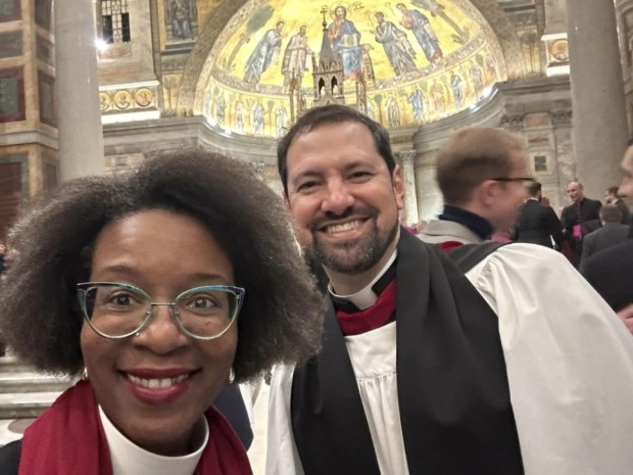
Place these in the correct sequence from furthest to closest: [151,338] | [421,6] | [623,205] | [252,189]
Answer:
[421,6] → [623,205] → [252,189] → [151,338]

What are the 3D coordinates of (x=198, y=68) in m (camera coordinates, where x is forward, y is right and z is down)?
(18.98, -3.75, -5.35)

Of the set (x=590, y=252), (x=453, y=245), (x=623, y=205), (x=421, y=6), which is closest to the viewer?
(x=453, y=245)

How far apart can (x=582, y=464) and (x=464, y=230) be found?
110 cm

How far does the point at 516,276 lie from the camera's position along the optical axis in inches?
62.3

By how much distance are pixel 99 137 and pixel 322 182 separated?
30.8 ft

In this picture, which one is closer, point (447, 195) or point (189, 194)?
point (189, 194)

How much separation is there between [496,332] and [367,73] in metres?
22.6

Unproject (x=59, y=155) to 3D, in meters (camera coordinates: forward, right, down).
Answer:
(10.18, -4.42, -1.41)

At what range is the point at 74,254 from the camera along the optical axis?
1229 millimetres

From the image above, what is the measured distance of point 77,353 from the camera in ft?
4.33

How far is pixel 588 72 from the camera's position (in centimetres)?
920

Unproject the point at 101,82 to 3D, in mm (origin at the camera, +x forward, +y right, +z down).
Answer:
(19037, -6896, -4980)

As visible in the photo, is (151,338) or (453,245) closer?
(151,338)

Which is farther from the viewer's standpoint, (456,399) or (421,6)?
(421,6)

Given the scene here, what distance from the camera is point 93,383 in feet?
3.58

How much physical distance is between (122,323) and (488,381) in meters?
0.89

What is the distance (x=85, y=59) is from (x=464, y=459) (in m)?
10.2

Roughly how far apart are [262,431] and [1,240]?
7.33 metres

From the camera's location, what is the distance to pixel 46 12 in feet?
37.6

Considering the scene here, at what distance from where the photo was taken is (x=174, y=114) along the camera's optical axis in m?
19.0

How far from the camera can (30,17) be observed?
10.9 m

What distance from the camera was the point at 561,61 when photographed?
17483mm
